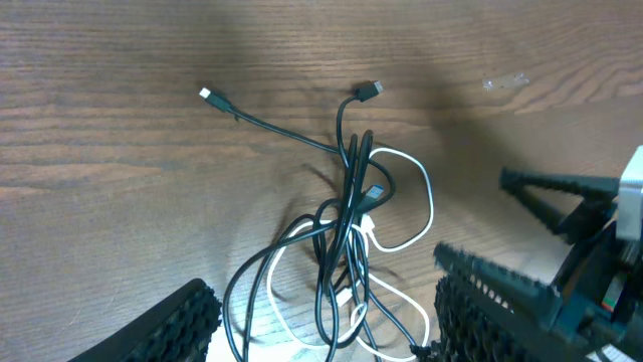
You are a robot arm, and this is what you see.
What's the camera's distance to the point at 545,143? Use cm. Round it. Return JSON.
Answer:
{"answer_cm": 44}
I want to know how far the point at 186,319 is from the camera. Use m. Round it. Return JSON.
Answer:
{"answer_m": 0.08}
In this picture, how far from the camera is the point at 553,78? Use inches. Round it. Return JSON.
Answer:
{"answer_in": 18}
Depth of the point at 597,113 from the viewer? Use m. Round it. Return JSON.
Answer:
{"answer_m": 0.48}
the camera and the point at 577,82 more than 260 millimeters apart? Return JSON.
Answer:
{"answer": true}
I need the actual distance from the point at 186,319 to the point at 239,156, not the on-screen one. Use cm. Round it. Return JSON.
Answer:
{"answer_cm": 24}
